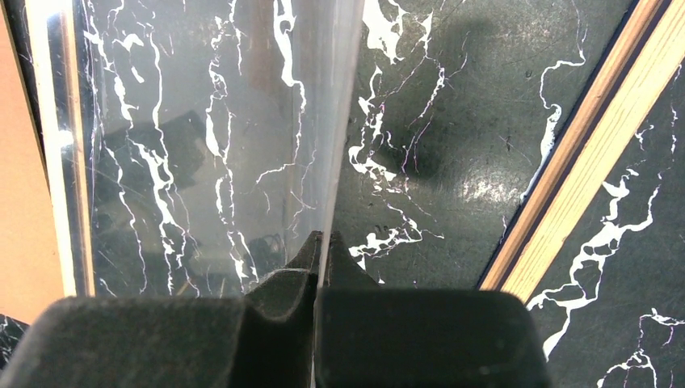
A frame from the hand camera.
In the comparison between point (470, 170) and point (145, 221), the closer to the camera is point (470, 170).
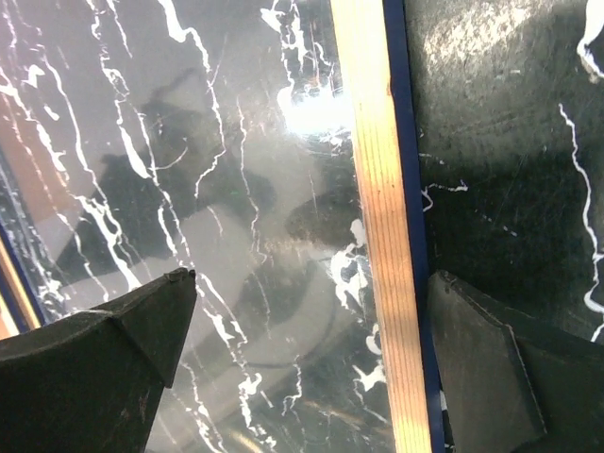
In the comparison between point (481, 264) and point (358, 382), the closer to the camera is point (481, 264).
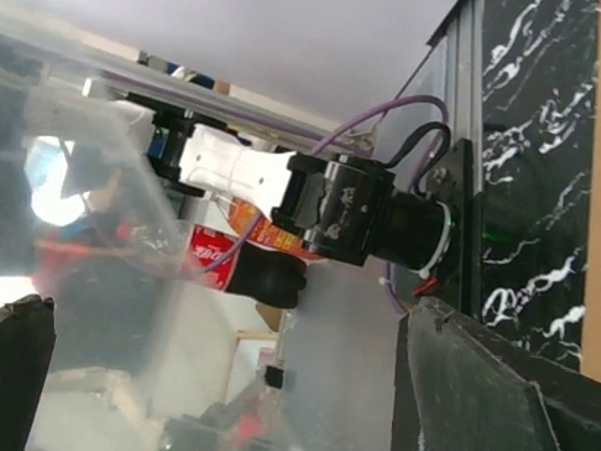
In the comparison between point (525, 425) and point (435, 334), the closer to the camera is point (525, 425).
